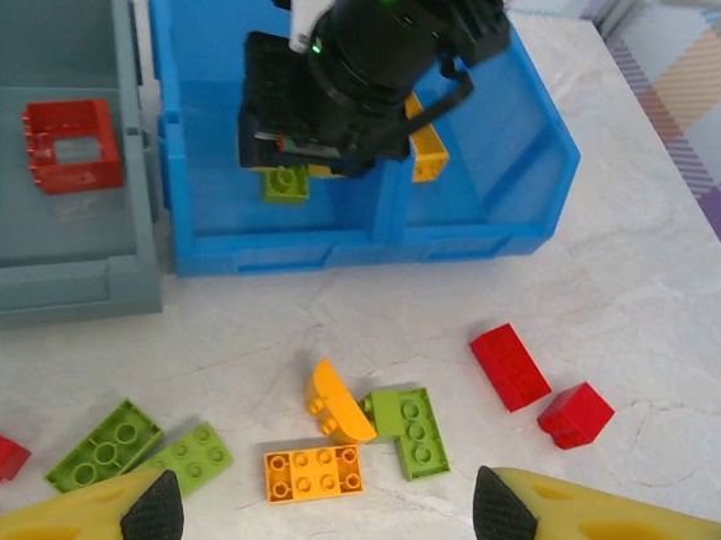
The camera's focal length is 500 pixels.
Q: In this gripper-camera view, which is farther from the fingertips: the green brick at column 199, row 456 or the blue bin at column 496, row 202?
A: the blue bin
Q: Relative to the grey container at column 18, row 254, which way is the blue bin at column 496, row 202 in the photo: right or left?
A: right
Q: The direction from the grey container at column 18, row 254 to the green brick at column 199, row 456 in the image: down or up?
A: down
